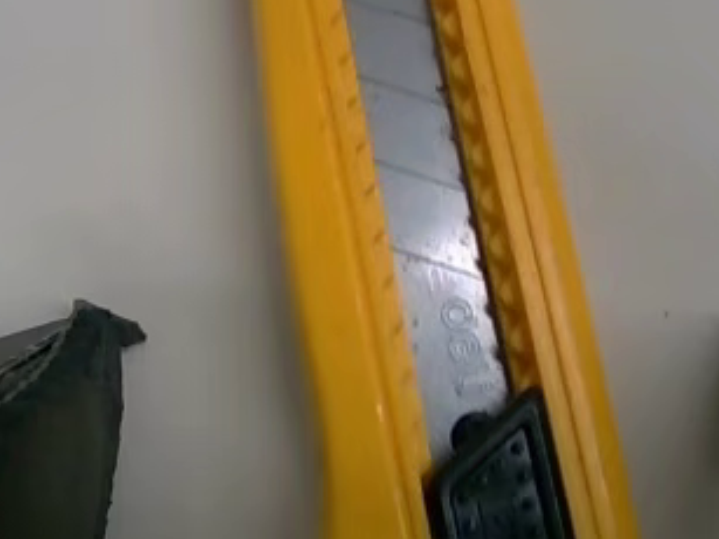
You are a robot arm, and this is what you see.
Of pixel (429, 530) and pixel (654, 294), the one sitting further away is pixel (654, 294).
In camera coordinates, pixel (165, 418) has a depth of 9.8 centimetres.
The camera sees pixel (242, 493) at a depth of 9.6 centimetres.
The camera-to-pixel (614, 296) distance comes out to 10.9 centimetres.
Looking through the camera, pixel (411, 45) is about 10.0 centimetres away.
